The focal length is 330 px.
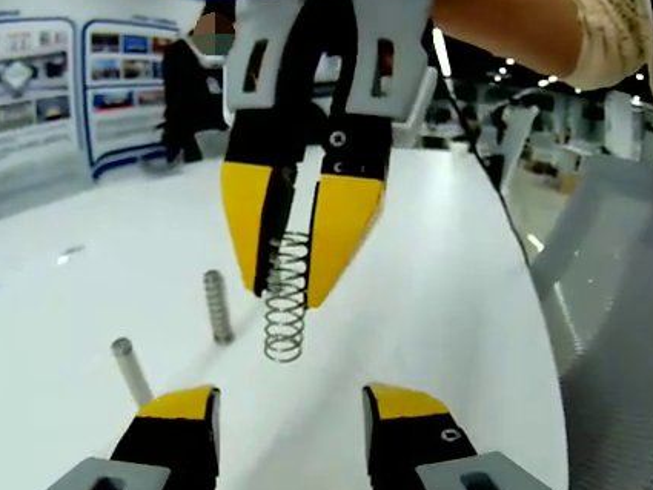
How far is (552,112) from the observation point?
3.45 meters

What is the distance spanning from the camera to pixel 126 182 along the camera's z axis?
37.33 inches

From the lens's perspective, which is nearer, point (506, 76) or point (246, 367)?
point (246, 367)

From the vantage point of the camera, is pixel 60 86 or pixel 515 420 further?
pixel 60 86

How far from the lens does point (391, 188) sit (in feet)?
2.36

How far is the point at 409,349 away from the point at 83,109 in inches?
94.11

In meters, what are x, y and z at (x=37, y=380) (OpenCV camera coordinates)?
(-0.213, 0.107, 0.157)

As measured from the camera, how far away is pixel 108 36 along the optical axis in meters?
1.59

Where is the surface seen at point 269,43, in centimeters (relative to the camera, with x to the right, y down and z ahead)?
(-2.0, -8.0, 11.1)

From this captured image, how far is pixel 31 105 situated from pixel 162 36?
4.169 feet

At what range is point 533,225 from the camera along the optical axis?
2423 millimetres

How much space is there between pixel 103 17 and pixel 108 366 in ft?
8.48

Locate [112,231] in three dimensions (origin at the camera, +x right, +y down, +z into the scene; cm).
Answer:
(-36.4, -2.2, 47.3)

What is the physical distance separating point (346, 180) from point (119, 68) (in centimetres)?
258.0

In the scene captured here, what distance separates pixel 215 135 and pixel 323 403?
4.691ft

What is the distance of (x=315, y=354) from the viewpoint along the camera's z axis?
228mm

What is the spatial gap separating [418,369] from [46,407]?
262 millimetres

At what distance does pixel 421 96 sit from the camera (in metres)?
0.10

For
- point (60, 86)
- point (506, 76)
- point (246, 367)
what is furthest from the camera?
point (506, 76)

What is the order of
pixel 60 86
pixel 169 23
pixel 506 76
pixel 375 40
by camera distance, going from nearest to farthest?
pixel 375 40 < pixel 60 86 < pixel 169 23 < pixel 506 76

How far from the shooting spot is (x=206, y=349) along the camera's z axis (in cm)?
22.5

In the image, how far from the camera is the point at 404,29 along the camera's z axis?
9.9 cm

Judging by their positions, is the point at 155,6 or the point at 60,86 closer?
the point at 60,86
